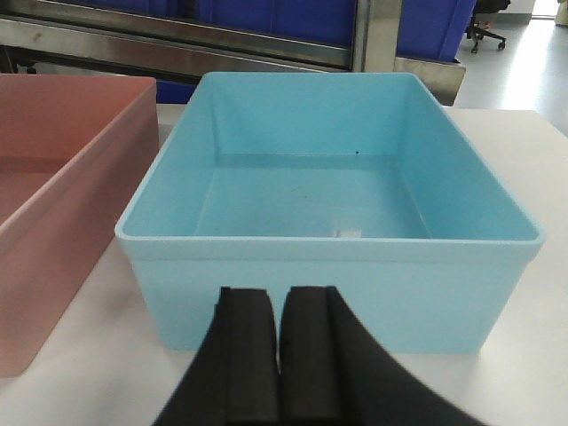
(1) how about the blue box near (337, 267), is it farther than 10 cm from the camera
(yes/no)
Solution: Yes.
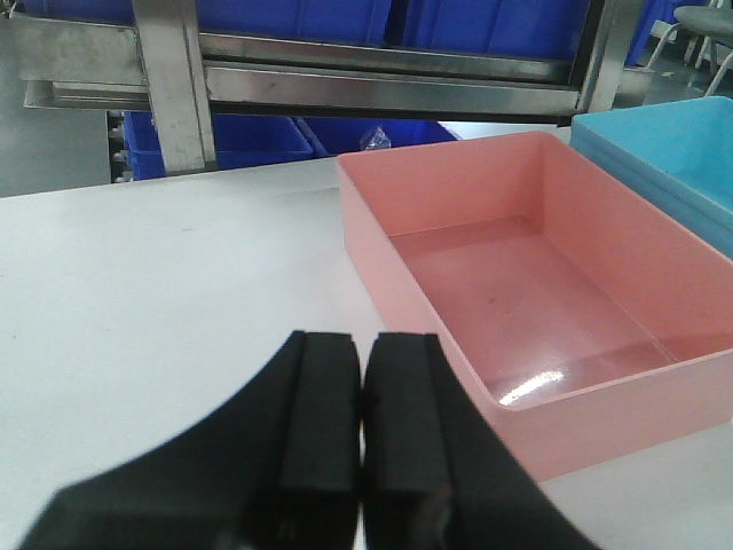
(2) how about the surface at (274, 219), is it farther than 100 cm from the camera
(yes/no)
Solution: No.
